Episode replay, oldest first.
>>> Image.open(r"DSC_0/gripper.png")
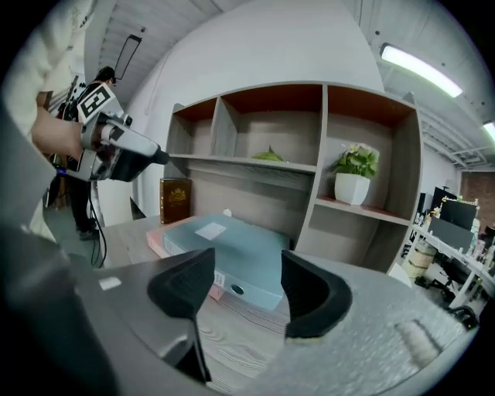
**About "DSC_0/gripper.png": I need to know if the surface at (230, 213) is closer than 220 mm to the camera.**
No

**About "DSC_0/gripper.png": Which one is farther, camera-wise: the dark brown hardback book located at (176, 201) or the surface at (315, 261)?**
The dark brown hardback book located at (176, 201)

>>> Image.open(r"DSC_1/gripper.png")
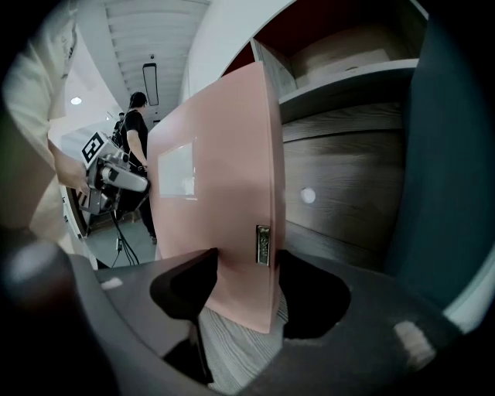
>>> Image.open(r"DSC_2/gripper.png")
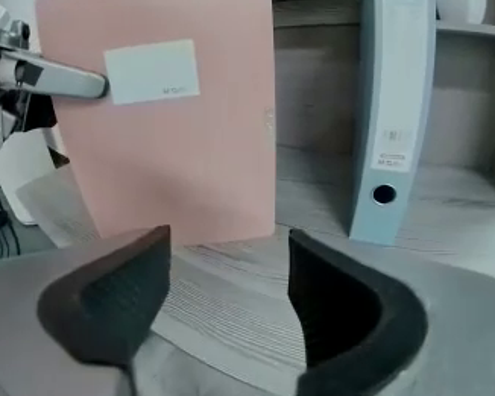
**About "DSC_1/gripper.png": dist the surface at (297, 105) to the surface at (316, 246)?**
341 mm

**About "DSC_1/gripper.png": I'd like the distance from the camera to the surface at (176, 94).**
1931 mm

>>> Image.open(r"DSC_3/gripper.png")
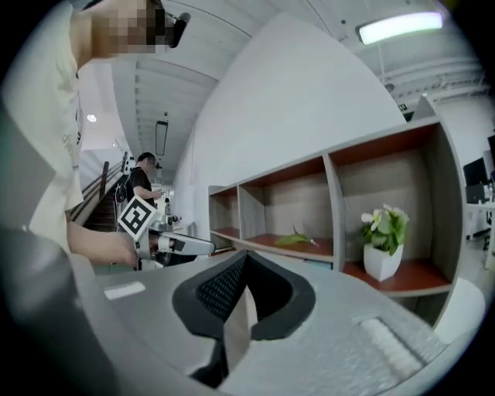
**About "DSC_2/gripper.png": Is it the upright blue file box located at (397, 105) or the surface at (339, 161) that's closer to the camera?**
The upright blue file box located at (397, 105)

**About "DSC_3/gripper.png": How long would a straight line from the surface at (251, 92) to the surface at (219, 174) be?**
631 mm

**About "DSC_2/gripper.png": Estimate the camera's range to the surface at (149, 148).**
225 mm

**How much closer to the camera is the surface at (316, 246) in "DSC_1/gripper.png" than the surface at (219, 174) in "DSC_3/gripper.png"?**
623 mm

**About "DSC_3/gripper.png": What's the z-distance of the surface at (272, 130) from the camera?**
492 mm

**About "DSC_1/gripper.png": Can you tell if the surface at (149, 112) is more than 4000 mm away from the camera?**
No

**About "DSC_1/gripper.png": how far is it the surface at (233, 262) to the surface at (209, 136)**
115 mm

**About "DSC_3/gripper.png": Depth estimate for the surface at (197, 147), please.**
1526 mm

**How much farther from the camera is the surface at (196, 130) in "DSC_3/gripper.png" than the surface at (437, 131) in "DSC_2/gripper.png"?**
1321 mm

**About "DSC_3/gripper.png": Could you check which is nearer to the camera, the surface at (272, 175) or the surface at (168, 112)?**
The surface at (272, 175)

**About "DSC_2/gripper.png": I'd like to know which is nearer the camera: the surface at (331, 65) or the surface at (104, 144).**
The surface at (104, 144)

